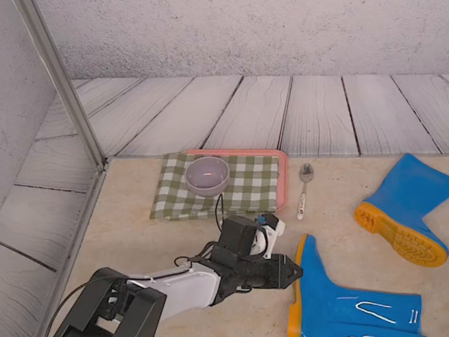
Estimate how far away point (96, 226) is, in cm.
109.6
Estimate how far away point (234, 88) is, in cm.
110.5
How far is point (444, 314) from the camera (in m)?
0.94
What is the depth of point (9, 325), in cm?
86.9
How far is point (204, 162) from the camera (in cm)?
114.3
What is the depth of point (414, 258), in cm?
99.5
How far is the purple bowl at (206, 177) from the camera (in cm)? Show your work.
Endpoints: (184, 177), (229, 177)
True size ≈ 11.4 cm
Size in pixels = 229 - 184 = 45 px
Focal length ≈ 440 px
Distance from the camera = focal length * true size / size in pixels = 440 * 11.4 / 45 = 111.5 cm
